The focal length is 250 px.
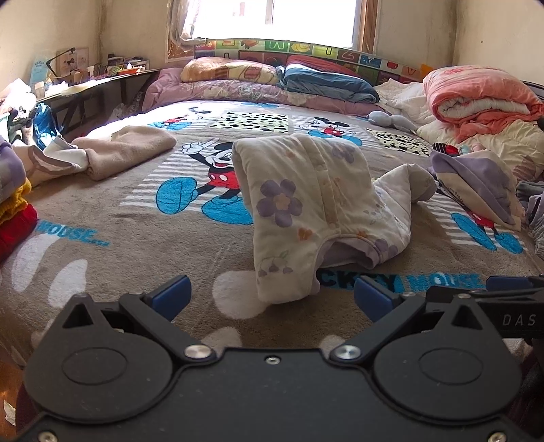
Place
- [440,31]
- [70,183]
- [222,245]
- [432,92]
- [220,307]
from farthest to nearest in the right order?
[440,31]
[432,92]
[70,183]
[222,245]
[220,307]

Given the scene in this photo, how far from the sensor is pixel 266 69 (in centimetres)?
131.1

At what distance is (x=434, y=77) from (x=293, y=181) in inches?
48.81

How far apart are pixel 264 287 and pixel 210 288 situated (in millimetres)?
69

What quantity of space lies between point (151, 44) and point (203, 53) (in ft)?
1.670

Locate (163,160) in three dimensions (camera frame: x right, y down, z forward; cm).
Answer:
(-26.0, -13.8, 55.1)

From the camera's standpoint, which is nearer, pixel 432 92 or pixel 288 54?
pixel 432 92

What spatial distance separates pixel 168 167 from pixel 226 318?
401mm

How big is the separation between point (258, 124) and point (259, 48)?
1.073 metres

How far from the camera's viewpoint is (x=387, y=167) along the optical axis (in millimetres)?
621

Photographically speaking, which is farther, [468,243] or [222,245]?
[468,243]

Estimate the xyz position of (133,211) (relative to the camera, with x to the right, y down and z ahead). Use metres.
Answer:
(-0.229, -0.011, 0.370)

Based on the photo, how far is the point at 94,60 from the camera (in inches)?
57.13

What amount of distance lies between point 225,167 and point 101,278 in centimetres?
34.7

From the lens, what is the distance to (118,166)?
484mm

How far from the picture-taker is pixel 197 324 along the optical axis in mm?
230

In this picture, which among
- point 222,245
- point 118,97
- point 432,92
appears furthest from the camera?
point 118,97

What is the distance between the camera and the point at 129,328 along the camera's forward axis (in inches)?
3.08

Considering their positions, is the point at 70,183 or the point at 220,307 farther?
the point at 70,183

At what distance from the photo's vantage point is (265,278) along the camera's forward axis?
0.239 metres

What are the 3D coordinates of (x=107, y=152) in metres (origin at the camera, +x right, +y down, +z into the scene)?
(-0.395, -0.156, 0.493)

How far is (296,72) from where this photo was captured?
1247 millimetres

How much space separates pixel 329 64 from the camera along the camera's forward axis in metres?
1.455
